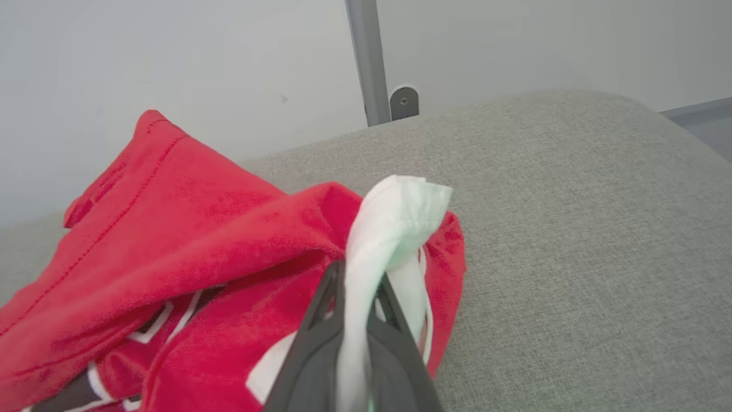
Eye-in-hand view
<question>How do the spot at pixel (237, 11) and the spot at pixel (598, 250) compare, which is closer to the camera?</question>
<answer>spot at pixel (598, 250)</answer>
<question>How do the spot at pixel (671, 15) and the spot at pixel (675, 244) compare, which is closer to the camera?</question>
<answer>spot at pixel (675, 244)</answer>
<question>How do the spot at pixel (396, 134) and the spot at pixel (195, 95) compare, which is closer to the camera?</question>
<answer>spot at pixel (396, 134)</answer>
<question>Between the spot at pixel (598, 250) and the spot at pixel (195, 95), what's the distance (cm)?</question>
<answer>45.9</answer>
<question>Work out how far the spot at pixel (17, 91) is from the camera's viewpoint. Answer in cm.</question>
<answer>41.4</answer>
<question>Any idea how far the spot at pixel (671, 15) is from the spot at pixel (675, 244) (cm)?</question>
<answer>55.0</answer>
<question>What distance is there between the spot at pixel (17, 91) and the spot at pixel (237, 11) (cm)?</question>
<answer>27.8</answer>
